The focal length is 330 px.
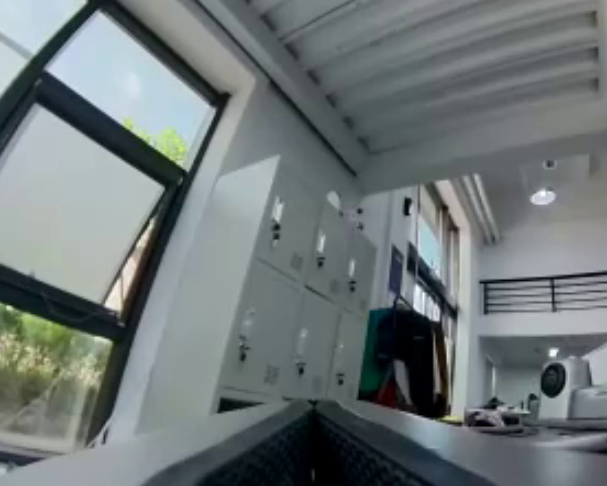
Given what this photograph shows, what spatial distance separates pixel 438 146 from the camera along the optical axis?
2.305m

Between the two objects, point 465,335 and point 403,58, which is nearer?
point 403,58

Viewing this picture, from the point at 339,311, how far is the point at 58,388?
52.62 inches

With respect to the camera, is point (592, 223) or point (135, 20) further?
point (592, 223)

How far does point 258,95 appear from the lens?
187.0cm

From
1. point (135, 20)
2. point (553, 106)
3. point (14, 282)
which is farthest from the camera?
point (553, 106)

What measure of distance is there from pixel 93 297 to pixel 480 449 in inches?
68.98

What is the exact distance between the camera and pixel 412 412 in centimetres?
202.9

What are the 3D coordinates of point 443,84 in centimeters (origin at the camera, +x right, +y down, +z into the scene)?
(92.8, -105.6, 197.2)

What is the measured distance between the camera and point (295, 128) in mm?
2146

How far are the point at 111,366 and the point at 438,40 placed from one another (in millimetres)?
2466

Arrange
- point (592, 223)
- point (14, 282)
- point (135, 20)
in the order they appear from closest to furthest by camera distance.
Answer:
1. point (14, 282)
2. point (135, 20)
3. point (592, 223)

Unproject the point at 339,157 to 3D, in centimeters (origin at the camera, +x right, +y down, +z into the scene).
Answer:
(28.8, -68.4, 256.6)

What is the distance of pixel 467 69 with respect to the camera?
71.19 inches

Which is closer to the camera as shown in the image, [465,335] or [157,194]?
[157,194]

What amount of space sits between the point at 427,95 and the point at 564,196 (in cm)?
599.1

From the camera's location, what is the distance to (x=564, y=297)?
5575mm

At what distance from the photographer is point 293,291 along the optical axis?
4.208ft

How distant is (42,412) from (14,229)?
804 mm

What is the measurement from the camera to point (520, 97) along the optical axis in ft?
6.164

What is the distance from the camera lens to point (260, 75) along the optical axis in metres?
1.893

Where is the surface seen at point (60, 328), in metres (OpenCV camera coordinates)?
(-1.077, 0.384, 1.259)

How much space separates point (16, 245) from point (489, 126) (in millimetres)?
2839
